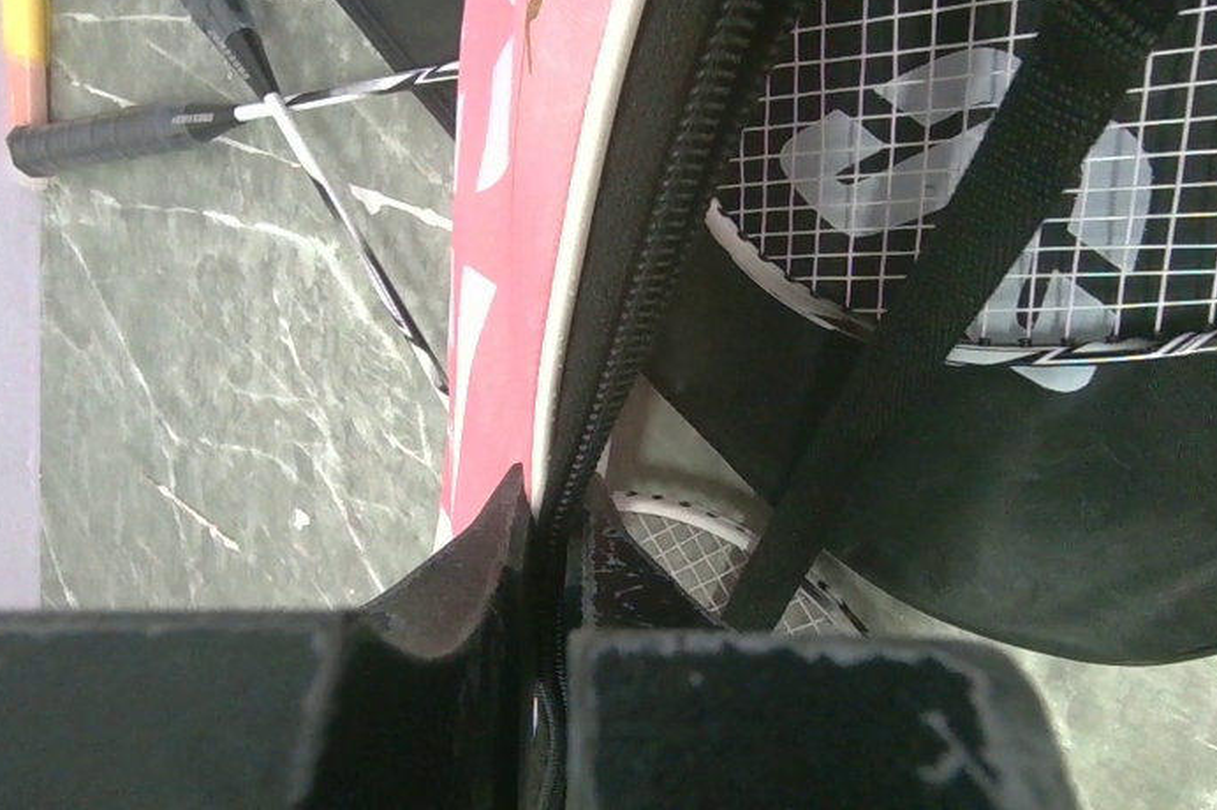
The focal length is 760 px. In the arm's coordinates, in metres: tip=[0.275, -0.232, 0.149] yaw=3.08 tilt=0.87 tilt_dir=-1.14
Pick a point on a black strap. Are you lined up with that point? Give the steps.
Black strap: at (1110, 16)
Spot straight below the gripper: (753, 400)
Gap right in the image ≈ 0.090 m
Gap up in the image ≈ 0.103 m
Image right, in the arm's axes = (cos(yaw), sin(yaw)) = (cos(3.08), sin(3.08)) = (-0.998, 0.062)
Image up, in the arm's axes = (-sin(yaw), cos(yaw)) = (-0.062, -0.998)
Move = gap right · image right + gap up · image up = 0.090 · (-0.998, 0.062) + 0.103 · (-0.062, -0.998) = (-0.096, -0.097) m
Goal = tip + move = (0.275, -0.232) + (-0.096, -0.097) = (0.179, -0.329) m
Length of the move = √((-0.096)² + (-0.097)²) = 0.136 m
Lined up (within 0.02 m)? 0.136 ≥ 0.02, so no
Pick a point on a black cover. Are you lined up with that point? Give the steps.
Black cover: at (400, 0)
Spot straight below the gripper: (753, 400)
Gap right in the image ≈ -0.153 m
Gap up in the image ≈ 0.150 m
Image right, in the arm's axes = (cos(yaw), sin(yaw)) = (cos(3.08), sin(3.08)) = (-0.998, 0.062)
Image up, in the arm's axes = (-sin(yaw), cos(yaw)) = (-0.062, -0.998)
Move = gap right · image right + gap up · image up = -0.153 · (-0.998, 0.062) + 0.150 · (-0.062, -0.998) = (0.143, -0.159) m
Goal = tip + move = (0.275, -0.232) + (0.143, -0.159) = (0.418, -0.391) m
Length of the move = √(0.143² + (-0.159)²) = 0.214 m
Lined up (within 0.02 m)? 0.214 ≥ 0.02, so no
